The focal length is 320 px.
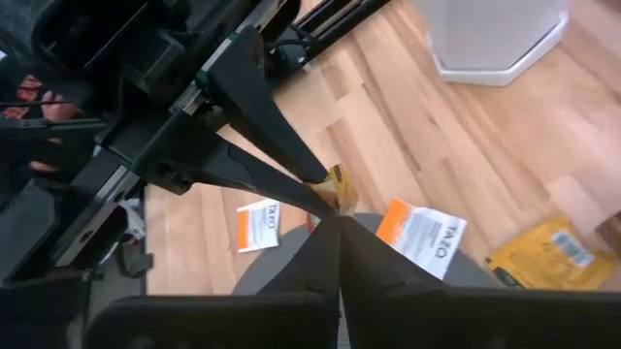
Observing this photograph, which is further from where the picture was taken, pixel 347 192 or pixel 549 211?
pixel 549 211

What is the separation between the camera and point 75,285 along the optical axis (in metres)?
2.07

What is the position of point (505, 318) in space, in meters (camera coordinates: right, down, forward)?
(0.022, 0.016, 0.035)

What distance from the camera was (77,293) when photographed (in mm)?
2065

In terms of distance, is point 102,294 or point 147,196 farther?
point 102,294

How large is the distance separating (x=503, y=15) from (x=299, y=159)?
0.23 m

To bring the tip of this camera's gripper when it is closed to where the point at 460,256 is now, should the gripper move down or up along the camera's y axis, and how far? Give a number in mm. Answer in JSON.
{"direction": "down", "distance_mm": 58}

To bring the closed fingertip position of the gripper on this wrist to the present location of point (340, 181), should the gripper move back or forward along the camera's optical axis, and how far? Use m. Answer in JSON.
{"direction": "forward", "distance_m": 0.027}

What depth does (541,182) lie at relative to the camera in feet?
0.93

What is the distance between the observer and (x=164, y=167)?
0.12 m

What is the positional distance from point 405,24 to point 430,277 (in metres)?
0.44

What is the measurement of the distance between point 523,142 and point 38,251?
0.36 m

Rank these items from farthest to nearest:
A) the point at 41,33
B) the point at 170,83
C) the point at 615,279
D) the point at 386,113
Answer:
1. the point at 386,113
2. the point at 615,279
3. the point at 170,83
4. the point at 41,33

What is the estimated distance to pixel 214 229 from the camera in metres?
0.49

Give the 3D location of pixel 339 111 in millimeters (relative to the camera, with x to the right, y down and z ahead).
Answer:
(43, -89, 436)

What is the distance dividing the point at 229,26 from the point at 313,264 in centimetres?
11.7

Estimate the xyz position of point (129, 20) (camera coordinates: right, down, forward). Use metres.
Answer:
(-0.066, -0.057, 0.115)

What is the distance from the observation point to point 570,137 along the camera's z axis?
0.932ft

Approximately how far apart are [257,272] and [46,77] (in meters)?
0.35

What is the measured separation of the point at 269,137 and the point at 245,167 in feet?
0.05

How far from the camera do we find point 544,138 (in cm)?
29.4

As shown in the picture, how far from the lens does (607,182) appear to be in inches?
10.24

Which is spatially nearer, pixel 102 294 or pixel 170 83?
pixel 170 83

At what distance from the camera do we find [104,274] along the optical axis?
81.73 inches

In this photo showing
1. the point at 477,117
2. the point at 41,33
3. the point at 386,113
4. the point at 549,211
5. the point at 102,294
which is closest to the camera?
the point at 41,33

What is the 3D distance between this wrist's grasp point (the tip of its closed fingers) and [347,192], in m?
0.03

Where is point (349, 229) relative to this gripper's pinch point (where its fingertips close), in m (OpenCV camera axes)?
(0.002, -0.003, -0.016)
